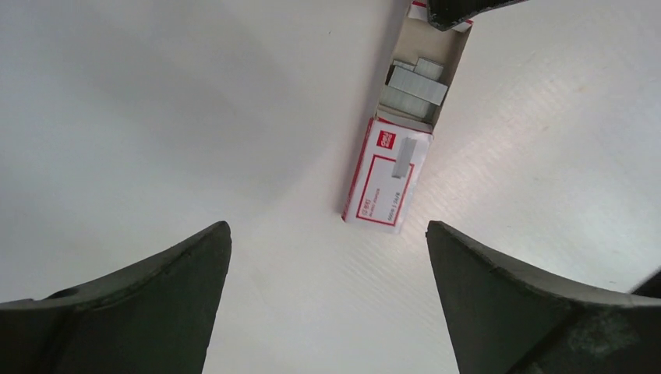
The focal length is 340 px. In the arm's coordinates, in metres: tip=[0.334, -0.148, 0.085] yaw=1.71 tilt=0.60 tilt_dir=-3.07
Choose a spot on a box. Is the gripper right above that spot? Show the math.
Box: pixel (397, 135)
Going straight down, the gripper lands at: (324, 184)
Offset right in the picture ≈ 0.046 m
Offset up in the picture ≈ 0.032 m
Picture right, in the arm's axes = (cos(yaw), sin(yaw)) = (cos(1.71), sin(1.71)) = (-0.139, 0.990)
Picture up, in the arm's axes = (-sin(yaw), cos(yaw)) = (-0.990, -0.139)
Move = offset right × picture right + offset up × picture up = 0.046 × (-0.139, 0.990) + 0.032 × (-0.990, -0.139) = (-0.038, 0.041) m
New position = tip + move = (0.334, -0.148) + (-0.038, 0.041) = (0.296, -0.107) m
Length of the move = √((-0.038)² + 0.041²) = 0.056 m
Lined up (within 0.02 m)? 0.056 ≥ 0.02, so no
